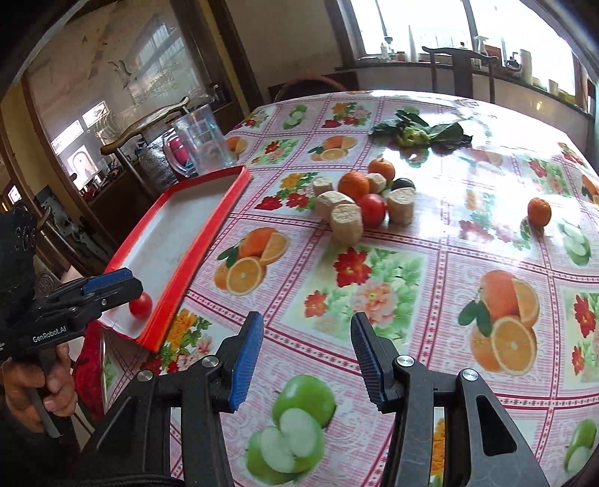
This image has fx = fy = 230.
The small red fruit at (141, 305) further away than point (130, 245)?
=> Nope
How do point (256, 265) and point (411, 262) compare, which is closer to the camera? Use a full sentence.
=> Between point (256, 265) and point (411, 262), the lens is nearest to point (411, 262).
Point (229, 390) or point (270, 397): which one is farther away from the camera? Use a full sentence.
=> Between point (229, 390) and point (270, 397), the more distant from the lens is point (270, 397).
